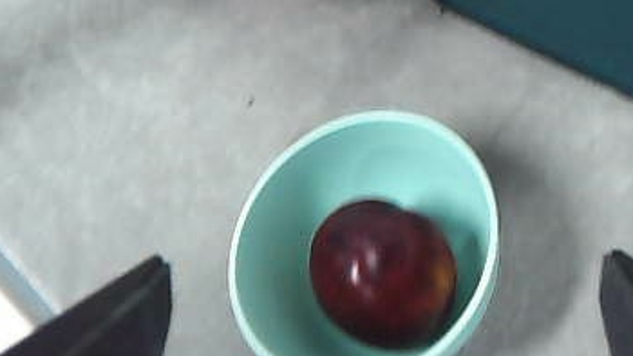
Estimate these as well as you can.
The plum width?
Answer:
61 mm.
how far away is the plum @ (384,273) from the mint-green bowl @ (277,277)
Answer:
65 mm.
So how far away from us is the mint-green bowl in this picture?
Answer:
362 mm.
